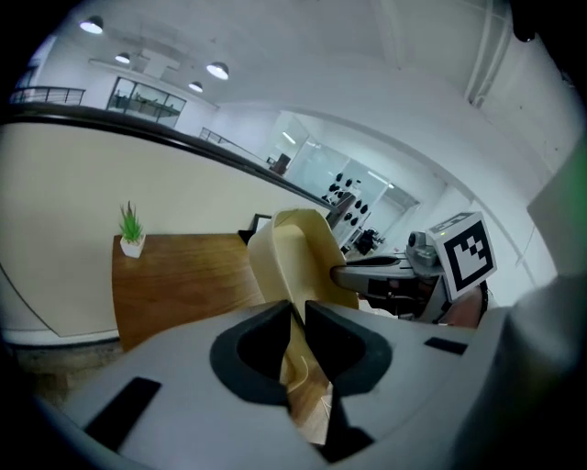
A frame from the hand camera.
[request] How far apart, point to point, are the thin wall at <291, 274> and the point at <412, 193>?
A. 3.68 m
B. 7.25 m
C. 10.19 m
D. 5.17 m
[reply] A. 3.68 m
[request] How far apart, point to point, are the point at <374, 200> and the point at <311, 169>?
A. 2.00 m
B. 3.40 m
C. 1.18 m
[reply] A. 2.00 m
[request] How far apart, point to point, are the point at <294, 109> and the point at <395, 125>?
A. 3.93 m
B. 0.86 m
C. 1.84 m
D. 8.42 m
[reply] C. 1.84 m
